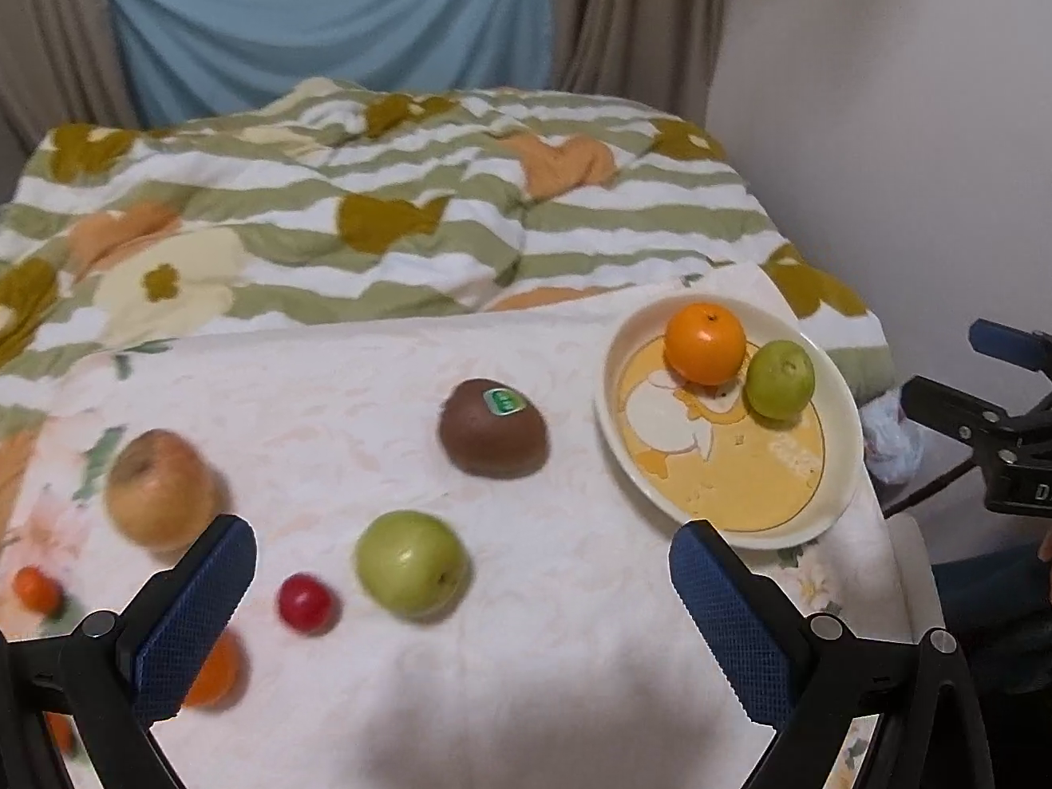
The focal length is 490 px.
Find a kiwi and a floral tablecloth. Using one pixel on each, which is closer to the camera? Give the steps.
Kiwi: at (493, 428), depth ≈ 26.7 cm
Floral tablecloth: at (469, 730), depth ≈ 20.0 cm
Depths: 20.0 < 26.7
Closer: floral tablecloth
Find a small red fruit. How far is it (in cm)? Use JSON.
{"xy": [307, 604], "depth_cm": 22.1}
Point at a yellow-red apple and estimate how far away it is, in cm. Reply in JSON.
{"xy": [160, 488], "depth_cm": 22.3}
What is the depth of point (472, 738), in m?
0.197
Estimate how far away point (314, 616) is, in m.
0.221
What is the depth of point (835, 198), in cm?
71.4
